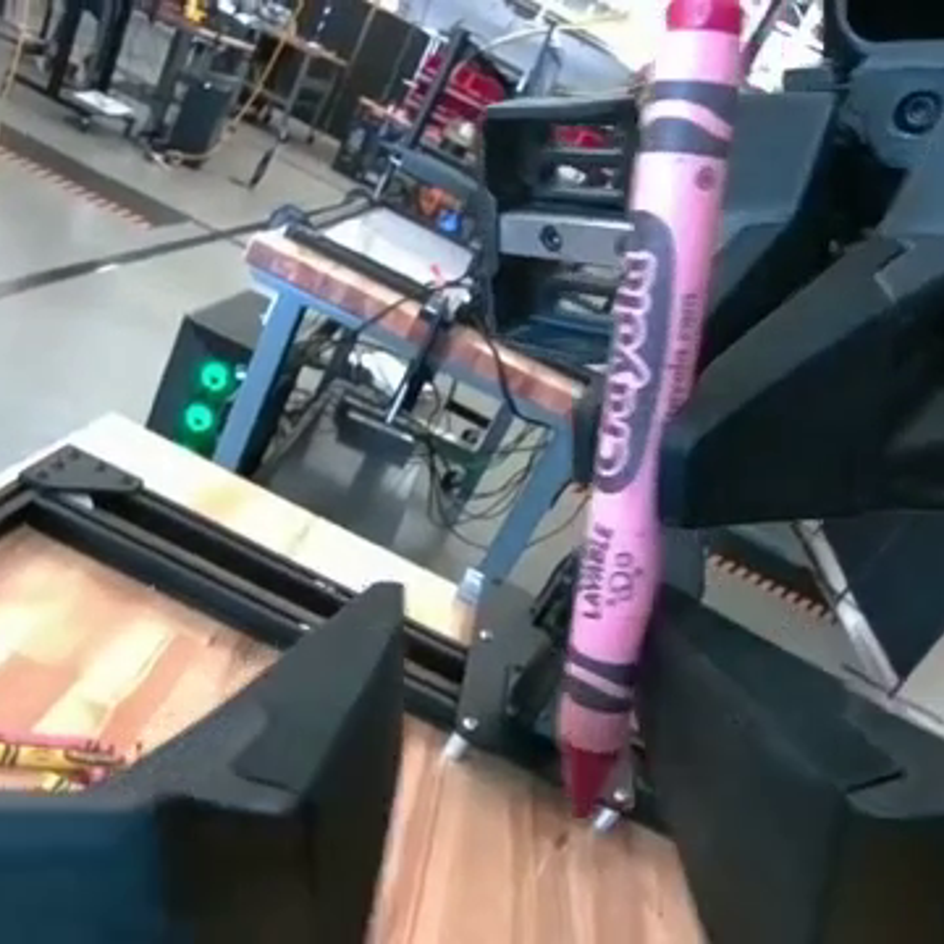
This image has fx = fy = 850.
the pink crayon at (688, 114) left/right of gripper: right
